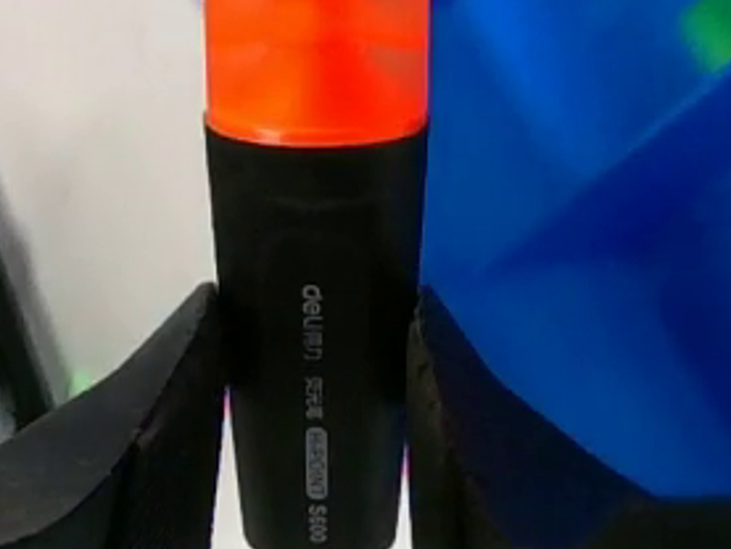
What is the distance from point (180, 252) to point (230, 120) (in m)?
0.266

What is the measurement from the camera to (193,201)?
372mm

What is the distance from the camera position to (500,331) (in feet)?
0.688

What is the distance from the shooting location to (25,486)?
0.265ft

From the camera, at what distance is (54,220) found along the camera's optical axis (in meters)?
0.440

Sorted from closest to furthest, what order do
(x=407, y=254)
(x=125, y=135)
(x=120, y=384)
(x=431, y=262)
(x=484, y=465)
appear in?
1. (x=484, y=465)
2. (x=120, y=384)
3. (x=407, y=254)
4. (x=431, y=262)
5. (x=125, y=135)

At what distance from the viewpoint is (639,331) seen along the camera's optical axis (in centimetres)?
24.3

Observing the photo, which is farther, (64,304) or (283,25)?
(64,304)

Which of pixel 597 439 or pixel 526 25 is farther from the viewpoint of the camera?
pixel 526 25

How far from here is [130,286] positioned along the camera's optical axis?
405 millimetres

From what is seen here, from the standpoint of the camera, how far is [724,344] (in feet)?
0.783

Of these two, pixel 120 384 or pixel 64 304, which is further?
pixel 64 304

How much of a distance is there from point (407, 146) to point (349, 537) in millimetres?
63

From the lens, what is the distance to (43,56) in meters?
0.434

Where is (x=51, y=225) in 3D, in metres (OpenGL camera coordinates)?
(-0.134, 0.021, -0.442)

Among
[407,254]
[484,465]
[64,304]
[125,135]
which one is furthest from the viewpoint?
[64,304]

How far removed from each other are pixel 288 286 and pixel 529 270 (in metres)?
0.106

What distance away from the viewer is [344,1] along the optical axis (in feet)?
0.361

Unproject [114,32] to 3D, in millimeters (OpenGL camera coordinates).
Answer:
(-98, 94, -397)

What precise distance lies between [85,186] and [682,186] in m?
0.270

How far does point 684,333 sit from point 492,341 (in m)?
0.064

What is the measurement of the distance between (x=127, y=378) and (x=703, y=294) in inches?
6.60

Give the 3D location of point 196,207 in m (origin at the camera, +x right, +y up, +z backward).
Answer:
(-0.061, 0.025, -0.372)
